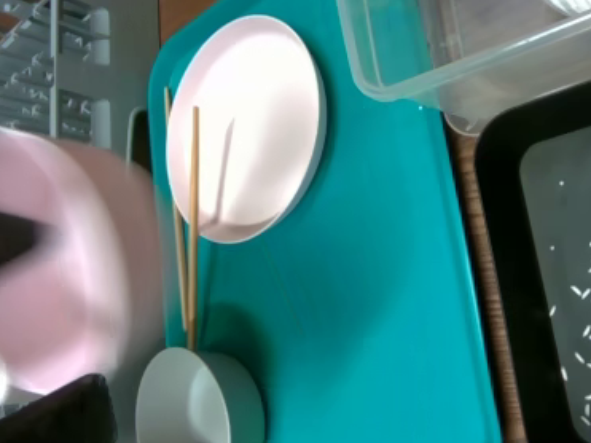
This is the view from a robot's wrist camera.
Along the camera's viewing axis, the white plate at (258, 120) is 0.43 m out.
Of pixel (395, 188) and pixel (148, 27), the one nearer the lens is pixel (395, 188).
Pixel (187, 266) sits 0.49 m from the camera.
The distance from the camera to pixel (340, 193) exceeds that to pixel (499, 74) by 0.16 m.
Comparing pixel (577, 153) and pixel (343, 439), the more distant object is pixel (343, 439).
